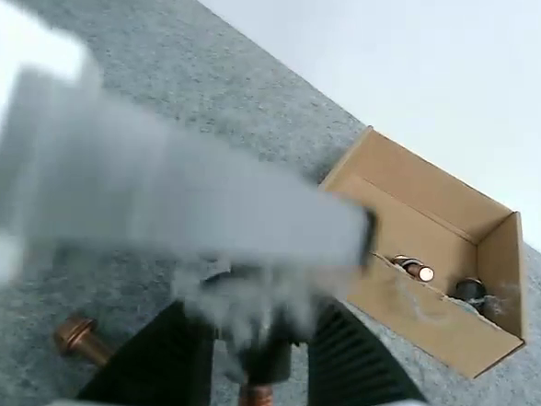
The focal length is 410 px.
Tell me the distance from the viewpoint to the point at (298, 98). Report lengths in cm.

The range from the camera to the point at (298, 98) is 48.1 cm.

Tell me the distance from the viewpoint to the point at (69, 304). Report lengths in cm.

The range from the camera to the point at (69, 304) is 21.3 cm.

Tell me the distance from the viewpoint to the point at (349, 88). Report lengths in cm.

The range from the camera to the point at (349, 88) is 49.5 cm.

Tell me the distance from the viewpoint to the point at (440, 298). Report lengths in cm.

The range from the camera to the point at (440, 298) is 23.8 cm.

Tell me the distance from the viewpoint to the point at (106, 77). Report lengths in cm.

The range from the camera to the point at (106, 77) is 37.1 cm.

